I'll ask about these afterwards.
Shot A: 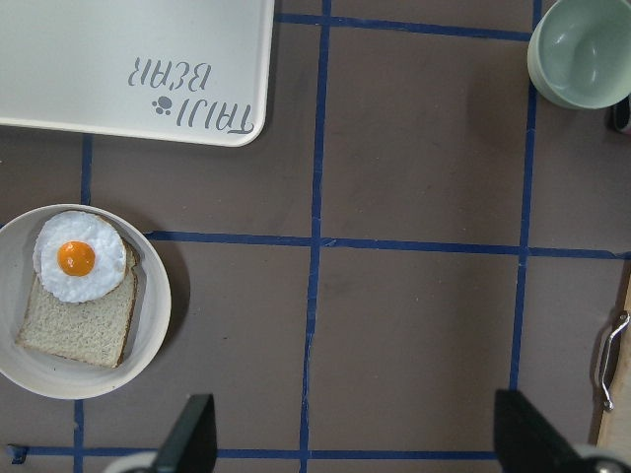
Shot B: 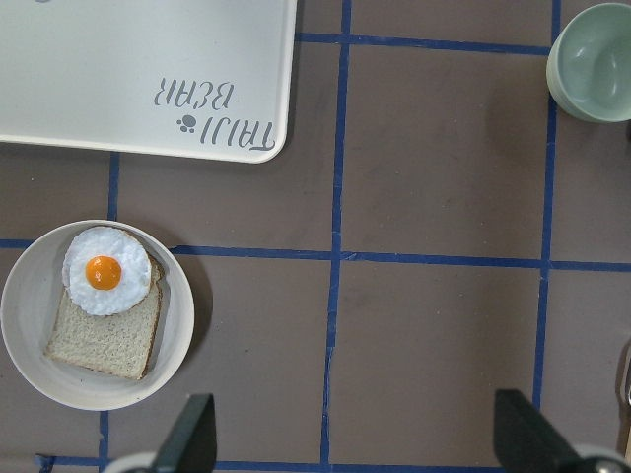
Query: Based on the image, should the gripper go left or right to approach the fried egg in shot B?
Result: Left.
